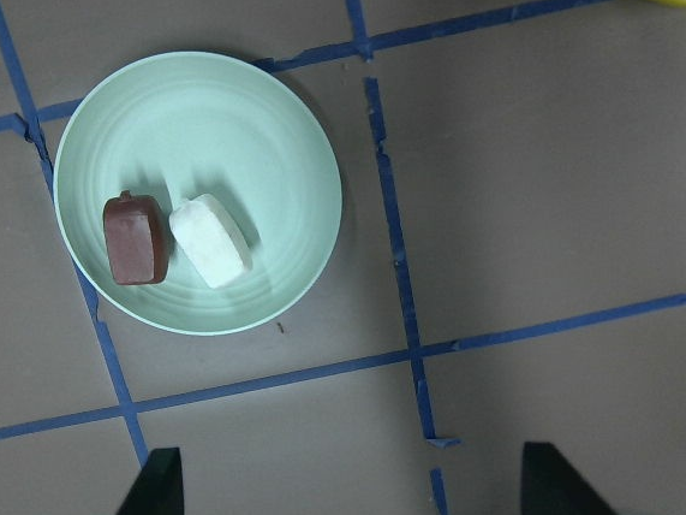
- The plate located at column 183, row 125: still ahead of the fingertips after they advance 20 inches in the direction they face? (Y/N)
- N
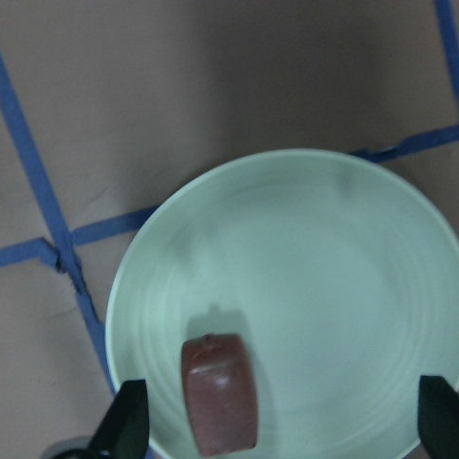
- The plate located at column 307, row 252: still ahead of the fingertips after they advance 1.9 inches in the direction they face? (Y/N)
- Y
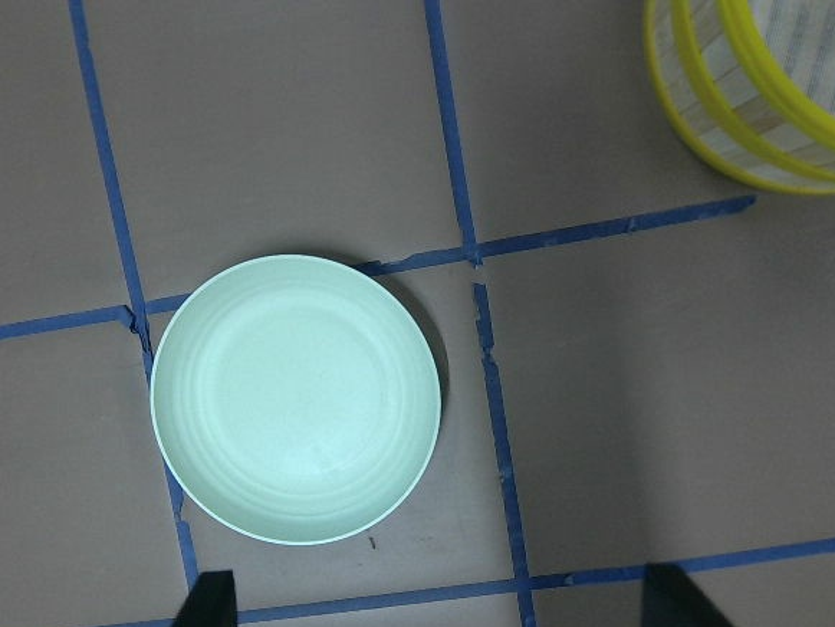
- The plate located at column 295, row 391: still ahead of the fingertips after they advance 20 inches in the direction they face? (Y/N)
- N
